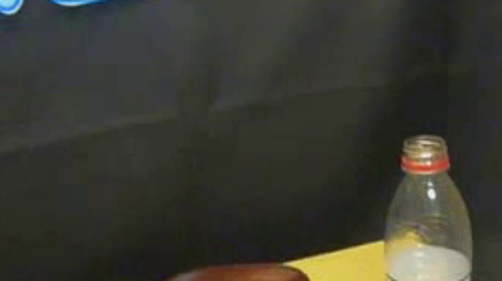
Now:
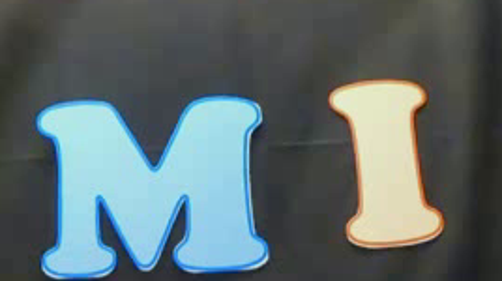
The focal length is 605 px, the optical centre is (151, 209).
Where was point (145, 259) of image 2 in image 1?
[7, 0]
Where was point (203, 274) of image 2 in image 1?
[85, 6]
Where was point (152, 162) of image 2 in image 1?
out of view
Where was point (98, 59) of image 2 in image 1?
out of view
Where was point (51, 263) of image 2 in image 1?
out of view
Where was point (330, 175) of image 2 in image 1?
out of view
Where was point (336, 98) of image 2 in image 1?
out of view
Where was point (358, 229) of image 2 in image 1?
out of view
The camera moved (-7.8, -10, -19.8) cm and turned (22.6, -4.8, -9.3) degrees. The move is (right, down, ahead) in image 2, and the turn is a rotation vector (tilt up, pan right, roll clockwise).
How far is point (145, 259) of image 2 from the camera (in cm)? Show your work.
Match in image 1: (7, 0)
Lens distortion: too large to triangulate
Estimated depth ≈ 92.7 cm
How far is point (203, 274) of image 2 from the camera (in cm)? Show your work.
Match in image 1: (85, 6)
Lens distortion: too large to triangulate
Estimated depth ≈ 92.7 cm
